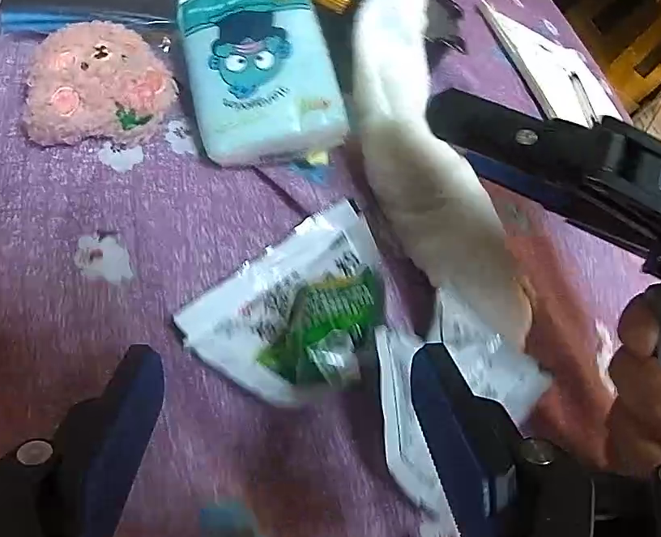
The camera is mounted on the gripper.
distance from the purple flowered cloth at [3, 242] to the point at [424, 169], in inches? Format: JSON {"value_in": 6}
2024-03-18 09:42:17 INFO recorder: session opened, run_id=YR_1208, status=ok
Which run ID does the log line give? The run ID is YR_1208.
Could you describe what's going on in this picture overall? A black gripper reaches over a surface covered with a purple patterned cloth, where small packets, a fuzzy toy, a pack with a cartoon face and a long white soft item are lying. Part of a person's hand shows at the right edge, and another black gripper-like arm comes in from the upper right.
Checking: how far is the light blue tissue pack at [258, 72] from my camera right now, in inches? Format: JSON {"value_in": 7}
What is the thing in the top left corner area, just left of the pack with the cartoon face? It's a fuzzy pink plush toy with a small face.
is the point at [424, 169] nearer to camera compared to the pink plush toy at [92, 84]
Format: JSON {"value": false}
